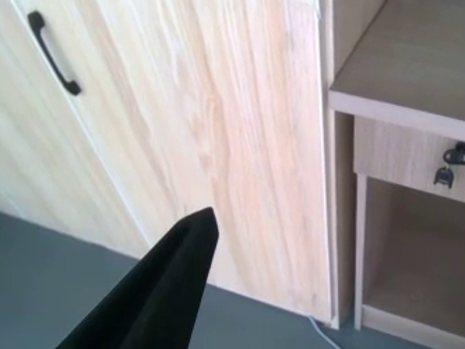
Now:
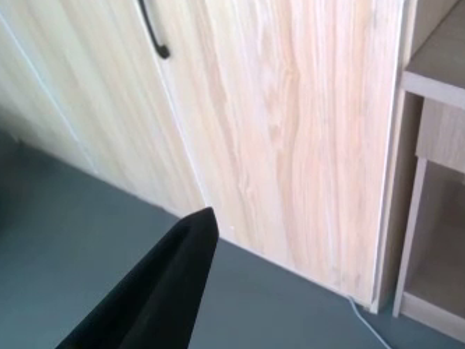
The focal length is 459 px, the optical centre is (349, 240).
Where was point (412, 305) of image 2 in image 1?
[373, 316]
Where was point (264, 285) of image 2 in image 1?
[220, 314]
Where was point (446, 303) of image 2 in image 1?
[406, 311]
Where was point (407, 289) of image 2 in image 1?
[365, 302]
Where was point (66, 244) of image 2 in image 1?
out of view
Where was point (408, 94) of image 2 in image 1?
[337, 113]
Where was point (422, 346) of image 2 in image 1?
out of view
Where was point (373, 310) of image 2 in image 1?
[334, 326]
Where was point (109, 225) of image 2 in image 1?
[45, 270]
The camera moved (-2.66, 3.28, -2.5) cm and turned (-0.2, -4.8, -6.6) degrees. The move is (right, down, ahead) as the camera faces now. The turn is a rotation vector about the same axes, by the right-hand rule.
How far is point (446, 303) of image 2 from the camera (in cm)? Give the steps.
Same point in image 1: (406, 311)
Lens distortion: small
Corrected for the turn = (406, 311) rotated by (0.2, 4.8, 6.6) degrees = (437, 319)
Parallax in y = 319 − 303 = 16 px
Pixels from centre = 319 − 240 = 79 px
Depth = (focal length × move down − pixels from centre × move ahead) / parallax = (459 × 3.28 − 79 × (-2.5)) / 16 = (1505.52 − (-197.5)) / 16 = 1703.02 / 16 = 106.4 cm
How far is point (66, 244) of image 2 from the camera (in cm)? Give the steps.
Same point in image 1: out of view, so can't triangulate
Estimated depth ≈ 131.0 cm
